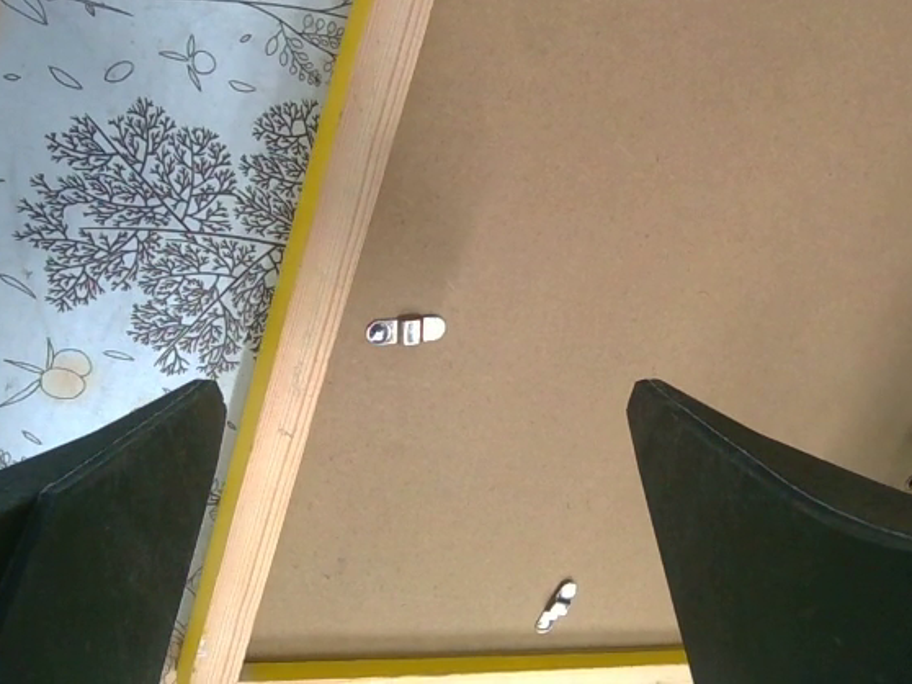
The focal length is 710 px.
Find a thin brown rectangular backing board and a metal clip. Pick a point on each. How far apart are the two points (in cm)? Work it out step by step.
Thin brown rectangular backing board: pixel (760, 110), depth ≈ 23.4 cm
Metal clip: pixel (409, 331), depth ≈ 21.4 cm
Offset in the image plane ≈ 13.7 cm
Depth offset = 23.4 - 21.4 = 2.0 cm
Straight-line distance = sqrt(offset in the image plane^2 + depth offset^2) = sqrt(13.7^2 + 2.0^2) = 13.8 cm
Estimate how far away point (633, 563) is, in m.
0.286
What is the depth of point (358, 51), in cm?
17.7
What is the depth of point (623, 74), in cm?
21.1
